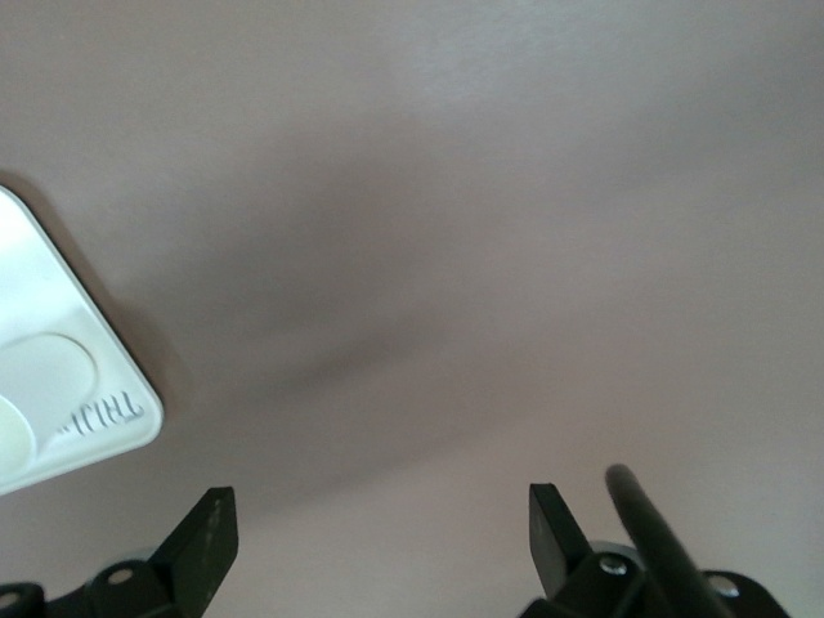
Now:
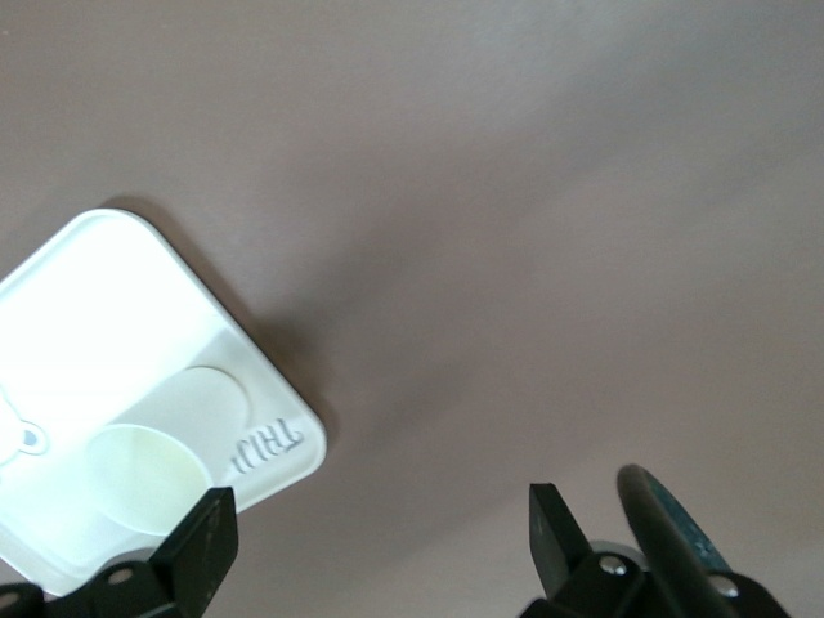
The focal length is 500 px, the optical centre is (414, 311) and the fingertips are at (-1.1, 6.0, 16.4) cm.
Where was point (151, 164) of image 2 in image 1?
[31, 149]
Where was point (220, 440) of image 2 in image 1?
[62, 403]
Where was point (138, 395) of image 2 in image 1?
out of view
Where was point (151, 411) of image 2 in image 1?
out of view
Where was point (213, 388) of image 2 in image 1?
[64, 355]
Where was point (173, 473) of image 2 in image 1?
[4, 426]
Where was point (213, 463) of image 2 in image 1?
[47, 423]
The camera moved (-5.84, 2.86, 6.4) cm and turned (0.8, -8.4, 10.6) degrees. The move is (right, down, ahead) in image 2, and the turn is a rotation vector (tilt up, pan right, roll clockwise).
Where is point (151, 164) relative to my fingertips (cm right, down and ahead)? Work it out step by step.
Match in image 1: (31, 149)
Lens distortion: small
With the camera's turn undone = (31, 149) rotated by (-0.8, 8.4, -10.6) degrees = (117, 231)
Disparity in y = 231 − 164 = 67 px
Pixels from centre = 231 − 311 = -80 px
Depth = (focal length × move down − pixels from centre × move ahead) / disparity = (500 × 2.86 − (-80) × 6.4) / 67 = (1430 − (-512)) / 67 = 1942 / 67 = 29.0 cm
Right of the camera ≈ -15.5 cm
Down from the camera ≈ -8.6 cm
Offset = (right, down, depth) − fingertips = (-15.5, -8.6, 29.0) − (-1.1, 6.0, 16.4) = (-14.4, -14.6, 12.6) cm
Between the fingers? no
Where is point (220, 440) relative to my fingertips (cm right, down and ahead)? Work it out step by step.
Match in image 1: (62, 403)
Lens distortion: small, but there's too little parallax to triangulate reliably
Estimated depth ≈ 29.8 cm
Right of the camera ≈ -11.7 cm
Down from the camera ≈ 7.8 cm
Offset = (right, down, depth) − fingertips = (-11.7, 7.8, 29.8) − (-1.1, 6.0, 16.4) = (-10.6, 1.8, 13.4) cm
Between the fingers? no
